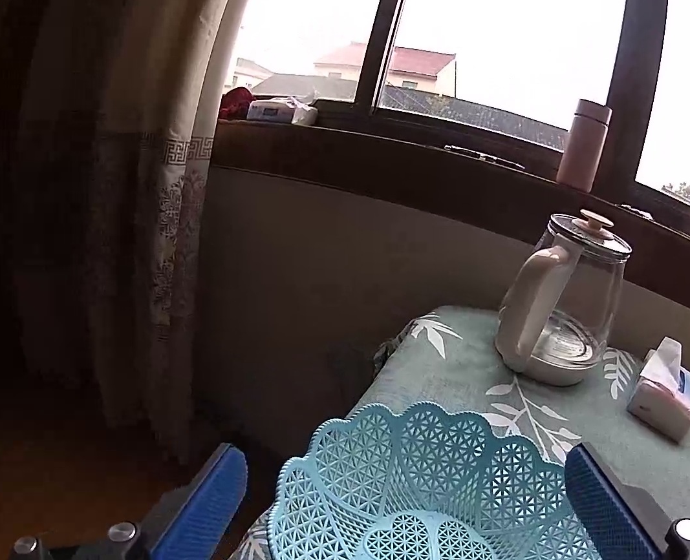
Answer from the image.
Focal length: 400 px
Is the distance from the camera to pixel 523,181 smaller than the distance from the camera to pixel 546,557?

No.

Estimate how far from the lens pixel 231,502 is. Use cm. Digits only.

9.8

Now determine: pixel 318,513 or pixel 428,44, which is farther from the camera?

pixel 428,44

